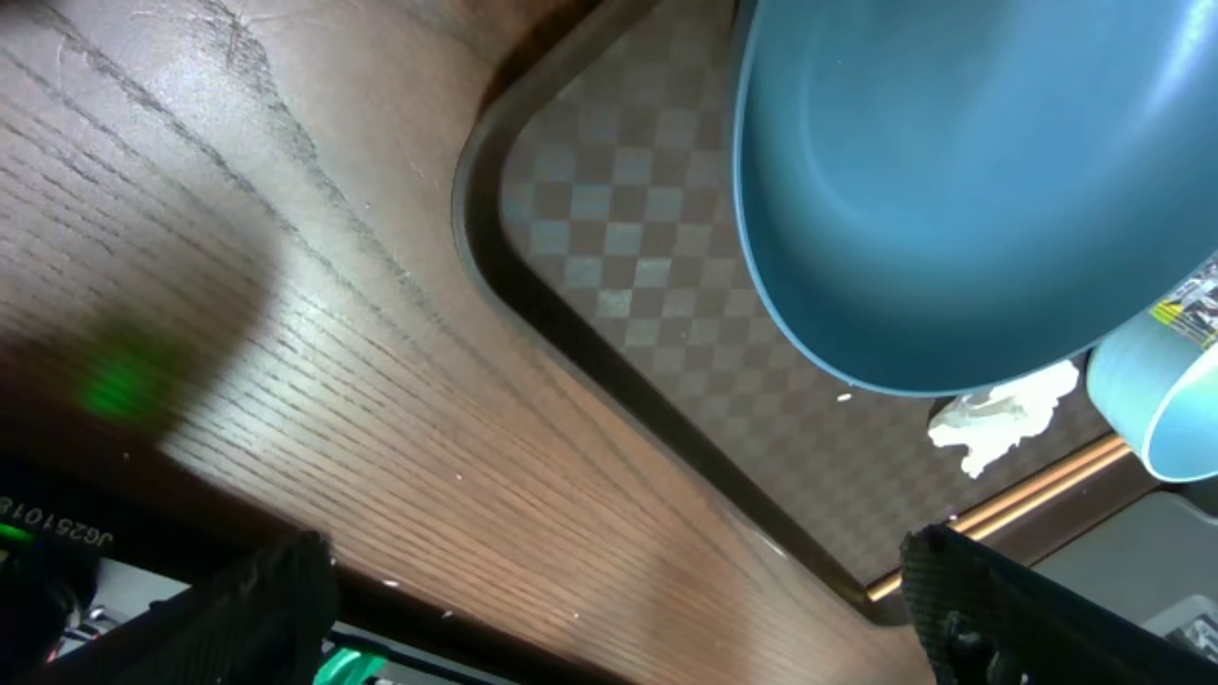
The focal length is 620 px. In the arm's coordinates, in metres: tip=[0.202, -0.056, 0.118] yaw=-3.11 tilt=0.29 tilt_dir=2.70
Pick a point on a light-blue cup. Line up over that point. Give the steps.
Light-blue cup: at (1152, 373)
Where the gripper would land: (508, 233)
Gap right in the image ≈ 0.251 m
Gap up in the image ≈ -0.067 m
Image right, in the arm's axes = (cos(yaw), sin(yaw)) = (cos(-3.11), sin(-3.11)) = (-1.000, -0.032)
Image up, in the arm's axes = (-sin(yaw), cos(yaw)) = (0.032, -1.000)
Move = gap right · image right + gap up · image up = 0.251 · (-1.000, -0.032) + (-0.067) · (0.032, -1.000) = (-0.253, 0.059) m
Goal = tip + move = (0.202, -0.056) + (-0.253, 0.059) = (-0.051, 0.003) m
Length of the move = √((-0.253)² + 0.059²) = 0.260 m
Lined up already (within 0.02 m)? 0.260 ≥ 0.02, so no
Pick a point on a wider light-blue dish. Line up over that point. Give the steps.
Wider light-blue dish: at (975, 139)
Where the gripper would land: (508, 233)
Gap right in the image ≈ 0.166 m
Gap up in the image ≈ 0.022 m
Image right, in the arm's axes = (cos(yaw), sin(yaw)) = (cos(-3.11), sin(-3.11)) = (-1.000, -0.032)
Image up, in the arm's axes = (-sin(yaw), cos(yaw)) = (0.032, -1.000)
Move = gap right · image right + gap up · image up = 0.166 · (-1.000, -0.032) + 0.022 · (0.032, -1.000) = (-0.165, -0.027) m
Goal = tip + move = (0.202, -0.056) + (-0.165, -0.027) = (0.037, -0.083) m
Length of the move = √((-0.165)² + (-0.027)²) = 0.167 m
Lined up already (within 0.02 m)? 0.167 ≥ 0.02, so no
